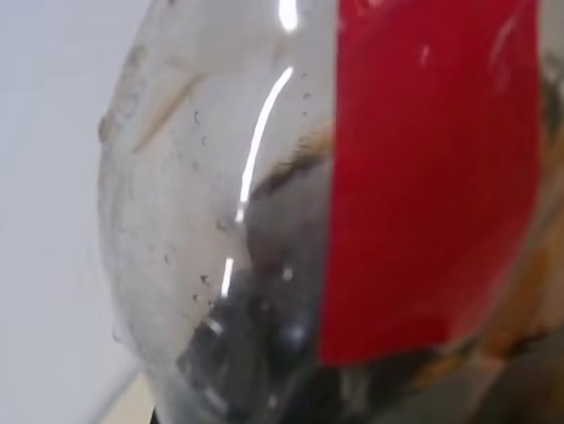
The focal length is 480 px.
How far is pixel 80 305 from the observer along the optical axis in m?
0.465

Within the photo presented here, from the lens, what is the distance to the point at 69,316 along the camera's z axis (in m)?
0.462

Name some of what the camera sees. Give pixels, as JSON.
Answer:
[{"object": "dark drink", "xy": [375, 423]}]

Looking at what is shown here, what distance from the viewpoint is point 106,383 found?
0.491m

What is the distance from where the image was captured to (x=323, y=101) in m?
0.213

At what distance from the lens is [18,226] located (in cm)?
42.6

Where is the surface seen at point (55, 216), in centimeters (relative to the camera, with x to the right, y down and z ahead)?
(-20.9, 0.5, 43.9)

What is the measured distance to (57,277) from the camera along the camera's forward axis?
45.0 centimetres

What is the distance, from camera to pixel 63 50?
0.417 m

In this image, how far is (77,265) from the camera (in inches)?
17.96

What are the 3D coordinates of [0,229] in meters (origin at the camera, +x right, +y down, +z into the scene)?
(-0.249, 0.015, 0.418)
